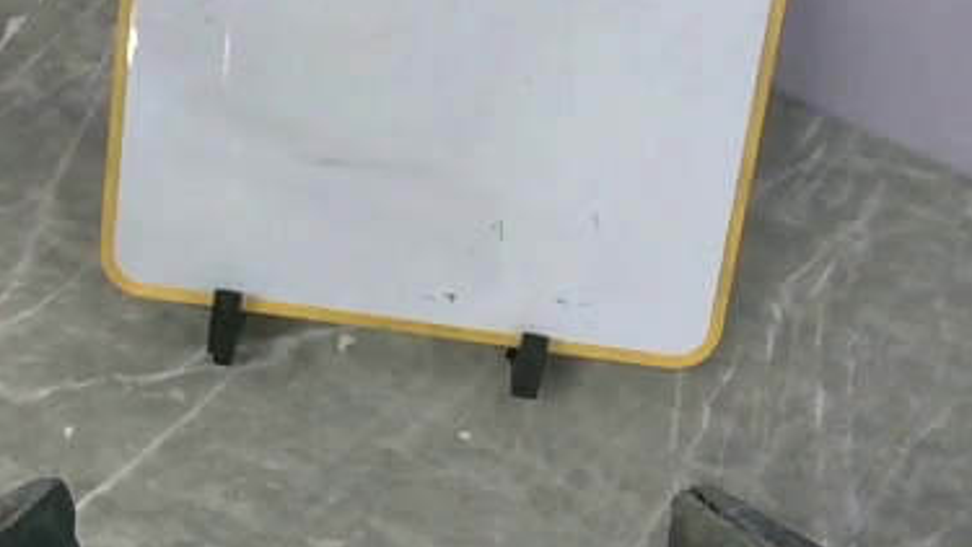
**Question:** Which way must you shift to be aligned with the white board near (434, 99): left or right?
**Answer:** Right.

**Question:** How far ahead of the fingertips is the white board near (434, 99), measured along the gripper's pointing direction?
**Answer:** 31.6 cm.

